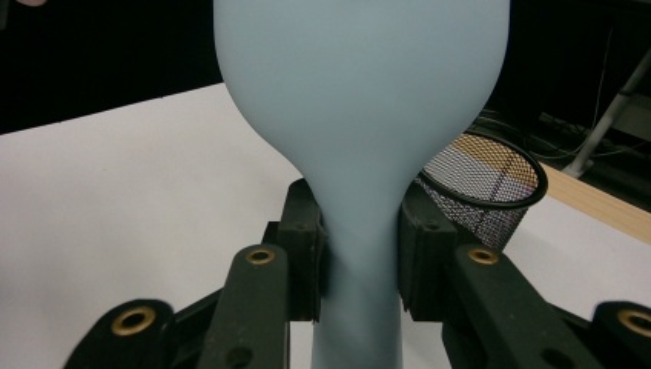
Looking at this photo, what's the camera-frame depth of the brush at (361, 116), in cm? 6.4
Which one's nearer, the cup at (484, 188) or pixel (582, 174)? cup at (484, 188)
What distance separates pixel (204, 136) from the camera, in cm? 40.9
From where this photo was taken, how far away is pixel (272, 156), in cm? 38.5
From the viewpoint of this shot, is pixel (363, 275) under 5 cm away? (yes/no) No
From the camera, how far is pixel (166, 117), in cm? 43.7
